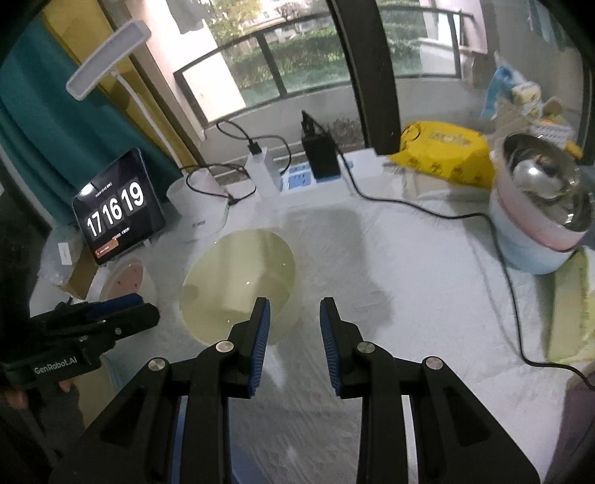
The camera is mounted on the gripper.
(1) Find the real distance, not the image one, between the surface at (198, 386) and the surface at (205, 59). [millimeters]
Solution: 2030 millimeters
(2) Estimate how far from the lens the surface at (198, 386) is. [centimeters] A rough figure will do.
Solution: 6 centimeters
